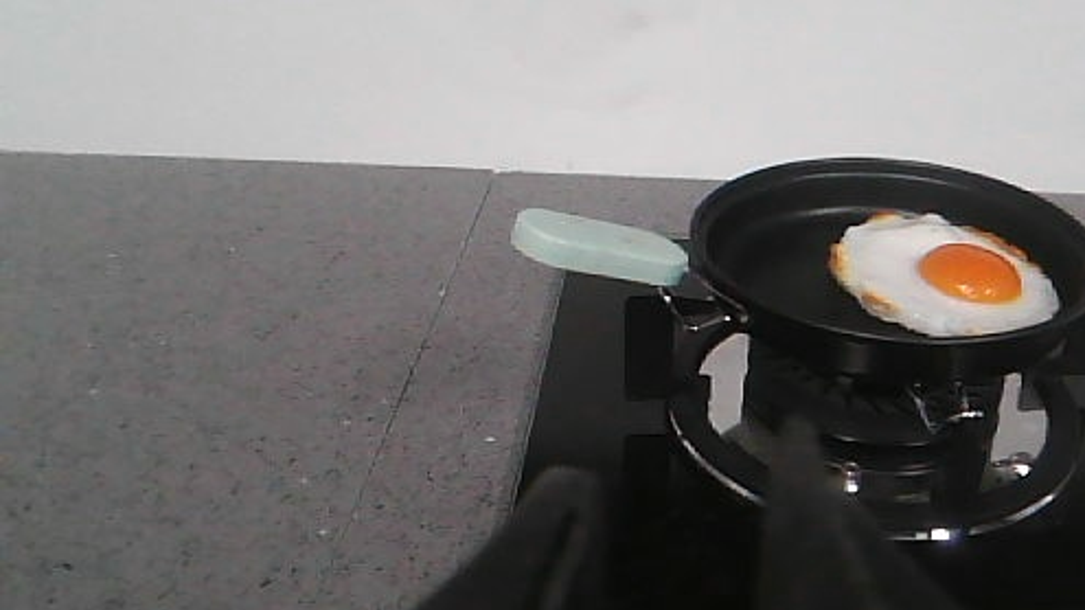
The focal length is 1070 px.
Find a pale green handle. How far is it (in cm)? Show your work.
Pixel: (562, 240)
Endpoints: (514, 231), (686, 266)
Apparent size = √((686 − 514)² + (266 − 231)²) = 176 px
Real size ≈ 6.3 cm
Depth = focal length × real size / apparent size = 1070 × 6.3 / 176 = 38.3 cm
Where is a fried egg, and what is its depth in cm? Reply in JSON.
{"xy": [937, 277], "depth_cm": 43.1}
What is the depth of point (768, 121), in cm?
70.1
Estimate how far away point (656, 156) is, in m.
0.712
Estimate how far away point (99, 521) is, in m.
0.400
